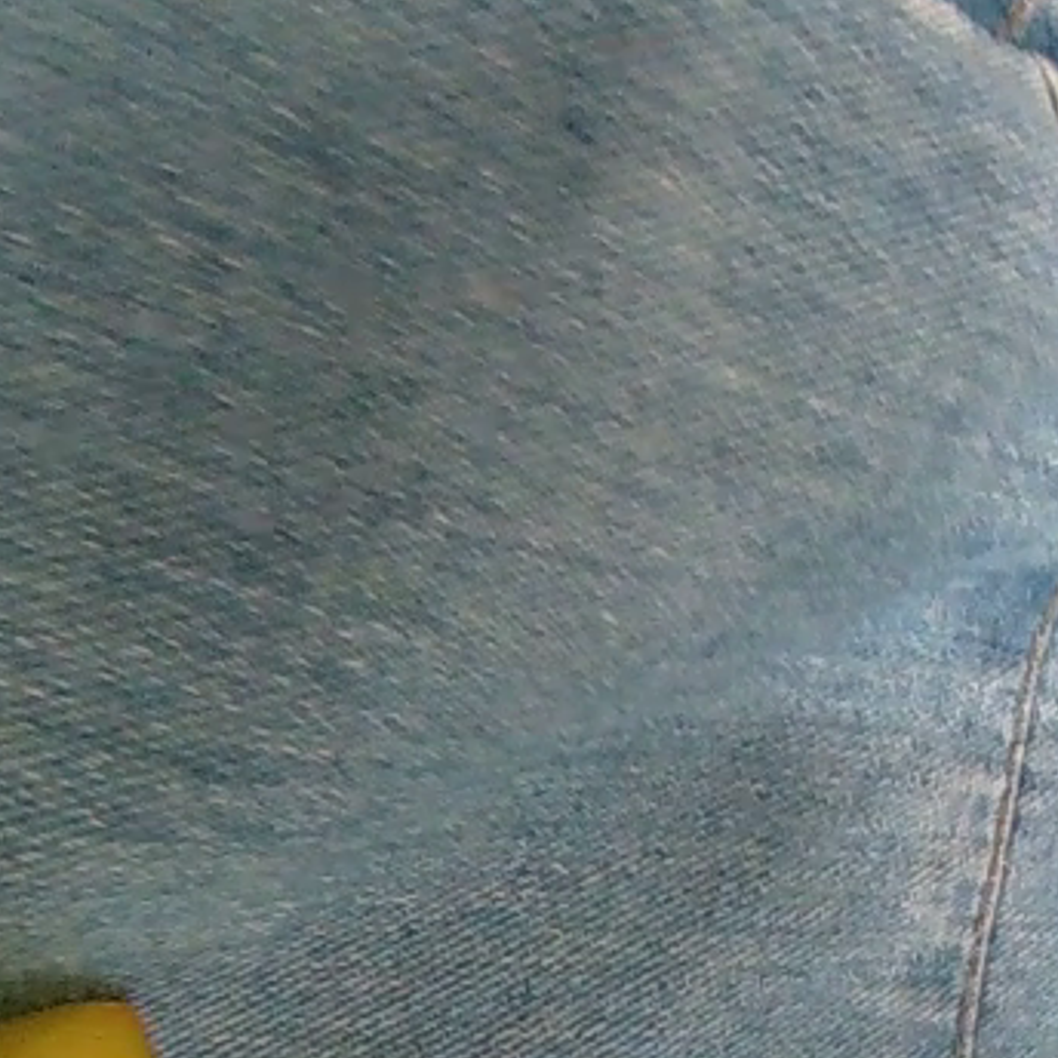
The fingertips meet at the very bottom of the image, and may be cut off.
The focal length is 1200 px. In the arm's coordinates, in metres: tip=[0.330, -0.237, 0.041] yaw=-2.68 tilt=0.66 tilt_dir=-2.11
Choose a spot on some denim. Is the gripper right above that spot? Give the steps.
Denim: pixel (515, 502)
Where the gripper would land: (582, 969)
Gap right in the image ~ -0.005 m
Gap up in the image ~ 0.042 m
Image right, in the arm's axes = (cos(yaw), sin(yaw)) = (cos(-2.68), sin(-2.68)) = (-0.895, -0.445)
Image up, in the arm's axes = (-sin(yaw), cos(yaw)) = (0.445, -0.895)
Move = gap right * image right + gap up * image up = -0.005 * (-0.895, -0.445) + 0.042 * (0.445, -0.895) = (0.023, -0.035) m
Target = tip + move = (0.330, -0.237) + (0.023, -0.035) = (0.353, -0.272) m
Distance to move = sqrt(0.023**2 + (-0.035)**2) = 0.042 m
Lined up (within 0.02 m)? 0.042 >= 0.02, so no
